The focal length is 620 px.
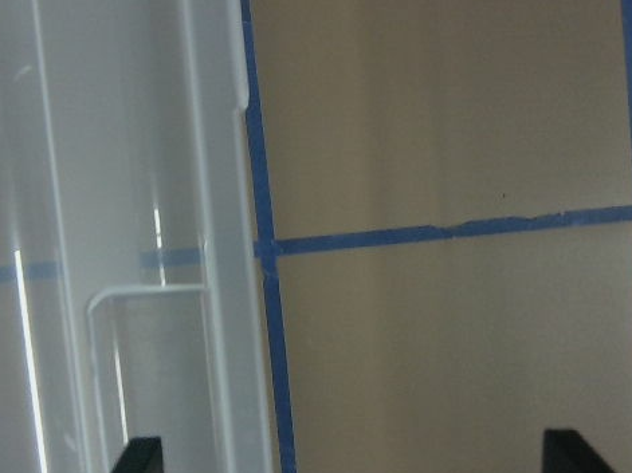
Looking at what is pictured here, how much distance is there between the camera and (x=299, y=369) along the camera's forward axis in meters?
0.39

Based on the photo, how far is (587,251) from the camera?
0.40 metres

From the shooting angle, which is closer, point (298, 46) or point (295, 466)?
point (298, 46)

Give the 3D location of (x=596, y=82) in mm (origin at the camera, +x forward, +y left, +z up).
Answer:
(384, -172, 95)

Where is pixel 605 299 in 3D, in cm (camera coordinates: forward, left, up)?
(40.0, -18.3, -4.0)

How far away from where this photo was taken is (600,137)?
38.8cm

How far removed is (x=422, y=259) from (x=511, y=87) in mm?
118

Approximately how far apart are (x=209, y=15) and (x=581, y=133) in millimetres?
277

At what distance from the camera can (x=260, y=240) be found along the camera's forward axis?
0.38 metres

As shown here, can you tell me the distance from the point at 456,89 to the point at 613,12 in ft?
0.35

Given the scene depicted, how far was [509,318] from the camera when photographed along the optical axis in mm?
397

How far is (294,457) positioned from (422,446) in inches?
3.21

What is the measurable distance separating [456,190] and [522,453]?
17.6cm

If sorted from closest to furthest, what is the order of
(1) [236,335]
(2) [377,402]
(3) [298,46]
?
(1) [236,335], (3) [298,46], (2) [377,402]

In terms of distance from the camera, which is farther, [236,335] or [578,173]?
[578,173]

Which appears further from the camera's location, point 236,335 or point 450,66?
point 450,66

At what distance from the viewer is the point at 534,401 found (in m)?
0.40

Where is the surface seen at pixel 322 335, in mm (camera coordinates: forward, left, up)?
(390, -4, -62)

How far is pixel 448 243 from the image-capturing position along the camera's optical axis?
1.277 ft

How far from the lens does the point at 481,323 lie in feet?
1.30

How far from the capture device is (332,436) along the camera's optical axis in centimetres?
39.8

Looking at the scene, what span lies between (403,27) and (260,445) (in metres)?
0.27

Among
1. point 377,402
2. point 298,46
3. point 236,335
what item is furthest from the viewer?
point 377,402
